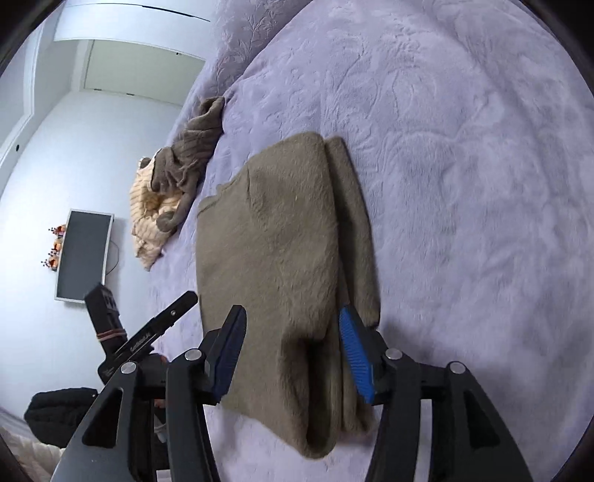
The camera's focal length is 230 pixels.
Give me the depth of the spot at pixel x=304, y=287. Answer in cm.
Answer:
~16.2 cm.
Identify whichever of the spot at pixel x=433, y=241 and the spot at pixel x=182, y=389 lies farther from the camera.
Answer:
The spot at pixel x=433, y=241.
Give me the direct distance from the spot at pixel x=102, y=217 to the spot at pixel x=284, y=215. Answer in cm.
Answer:
~196.9 cm.
Depth of the spot at pixel x=199, y=81 from the viewer (cm)?
Answer:
~51.9 cm.
Depth to the spot at pixel x=284, y=215, please. Answer in cm.
Answer:
~18.6 cm.
Between the spot at pixel x=382, y=402 and the spot at pixel x=304, y=287, what's the distance (cm)?
Answer:
~10.5 cm.
